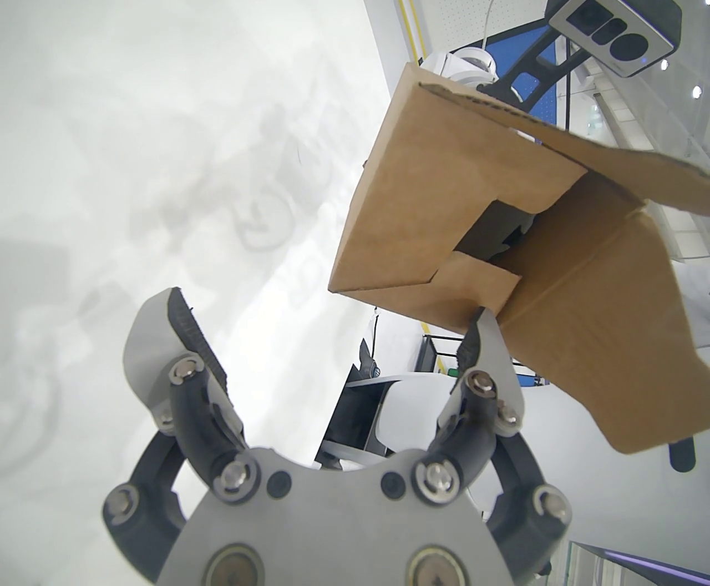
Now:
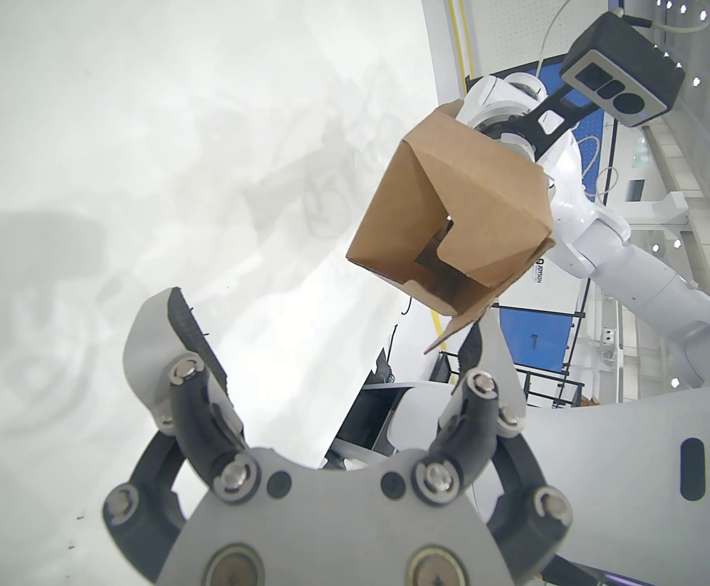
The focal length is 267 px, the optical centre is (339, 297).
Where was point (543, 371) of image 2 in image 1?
hidden
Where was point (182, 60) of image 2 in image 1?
[71, 72]
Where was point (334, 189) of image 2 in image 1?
[280, 192]
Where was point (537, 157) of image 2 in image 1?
hidden
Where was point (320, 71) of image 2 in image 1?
[246, 65]
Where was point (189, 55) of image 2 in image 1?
[79, 65]
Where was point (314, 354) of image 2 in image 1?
[282, 371]
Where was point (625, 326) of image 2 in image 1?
hidden
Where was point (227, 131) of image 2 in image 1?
[136, 145]
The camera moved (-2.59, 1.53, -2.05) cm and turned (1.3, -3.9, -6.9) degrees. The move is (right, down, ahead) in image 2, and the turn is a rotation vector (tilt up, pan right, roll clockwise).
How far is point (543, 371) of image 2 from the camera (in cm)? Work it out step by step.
Same point in image 1: hidden, so can't triangulate
Depth ≈ 369.7 cm
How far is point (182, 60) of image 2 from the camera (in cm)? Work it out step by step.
Same point in image 1: (71, 72)
Lens distortion: too large to triangulate
Depth ≈ 17.7 cm
